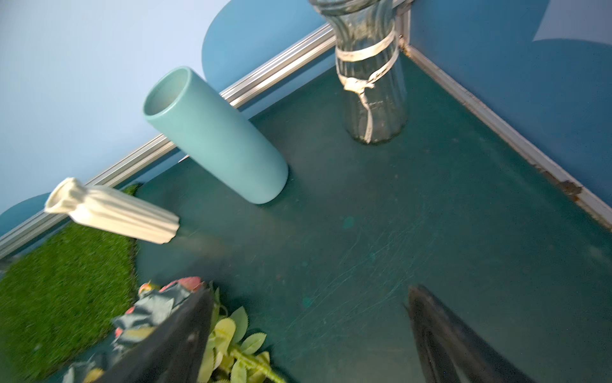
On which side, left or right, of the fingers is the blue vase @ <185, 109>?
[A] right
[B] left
B
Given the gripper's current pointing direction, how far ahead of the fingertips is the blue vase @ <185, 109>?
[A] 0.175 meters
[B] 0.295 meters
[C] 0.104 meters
A
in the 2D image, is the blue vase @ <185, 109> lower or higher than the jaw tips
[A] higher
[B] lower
A
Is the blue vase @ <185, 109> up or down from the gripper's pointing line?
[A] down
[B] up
B
